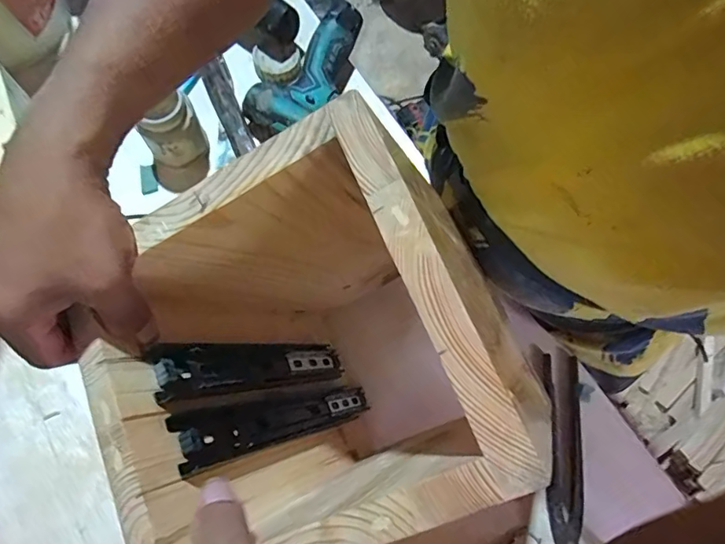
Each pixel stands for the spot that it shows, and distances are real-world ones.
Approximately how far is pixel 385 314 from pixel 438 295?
1.199 feet

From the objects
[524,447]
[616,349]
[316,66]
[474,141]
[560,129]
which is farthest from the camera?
[316,66]

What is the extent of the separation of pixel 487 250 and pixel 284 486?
0.247 metres

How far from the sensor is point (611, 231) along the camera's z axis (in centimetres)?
29.1

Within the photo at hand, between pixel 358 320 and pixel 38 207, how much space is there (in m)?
0.378

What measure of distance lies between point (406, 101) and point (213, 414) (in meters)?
1.340

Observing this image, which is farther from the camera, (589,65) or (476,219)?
(476,219)

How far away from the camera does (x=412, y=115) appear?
4.815 ft

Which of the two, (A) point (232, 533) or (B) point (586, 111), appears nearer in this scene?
(A) point (232, 533)

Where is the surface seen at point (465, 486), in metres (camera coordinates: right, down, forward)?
(0.040, 0.083, 0.199)

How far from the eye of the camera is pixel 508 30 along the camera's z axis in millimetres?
255

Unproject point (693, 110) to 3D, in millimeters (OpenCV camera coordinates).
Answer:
(136, -66, 210)

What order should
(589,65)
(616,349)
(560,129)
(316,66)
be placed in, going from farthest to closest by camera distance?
(316,66)
(616,349)
(560,129)
(589,65)

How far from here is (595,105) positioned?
0.806 ft

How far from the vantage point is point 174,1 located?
27.3 cm

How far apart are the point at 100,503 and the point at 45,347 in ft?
1.053

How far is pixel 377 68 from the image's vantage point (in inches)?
62.23

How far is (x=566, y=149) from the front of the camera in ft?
0.911

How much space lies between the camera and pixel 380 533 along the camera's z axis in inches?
8.24

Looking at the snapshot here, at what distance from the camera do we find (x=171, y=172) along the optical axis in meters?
0.612

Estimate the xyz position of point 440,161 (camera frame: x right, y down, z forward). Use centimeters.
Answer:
(7.0, -9.9, 45.6)

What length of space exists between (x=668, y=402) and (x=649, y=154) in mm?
1165

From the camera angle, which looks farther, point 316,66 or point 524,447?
point 316,66
